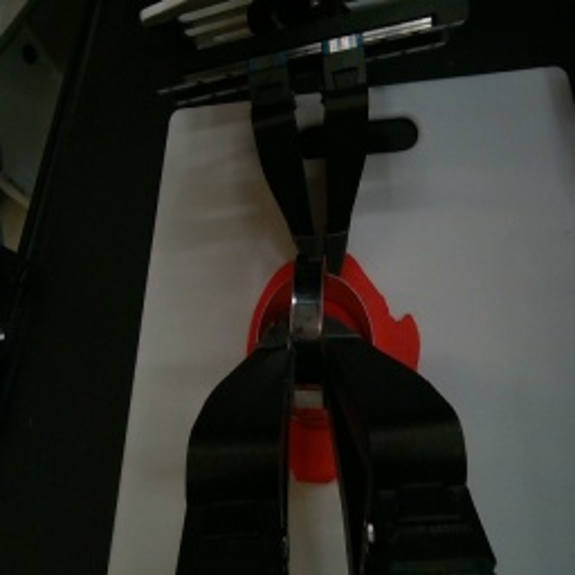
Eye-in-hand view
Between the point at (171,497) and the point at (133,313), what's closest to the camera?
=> The point at (171,497) is in front.
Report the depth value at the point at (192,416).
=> Around 18.4 cm.
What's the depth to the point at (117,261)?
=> The camera is 21.3 cm from the point at (117,261).
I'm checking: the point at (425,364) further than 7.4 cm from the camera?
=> Yes
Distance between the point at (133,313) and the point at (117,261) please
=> It comes to 2.9 cm.
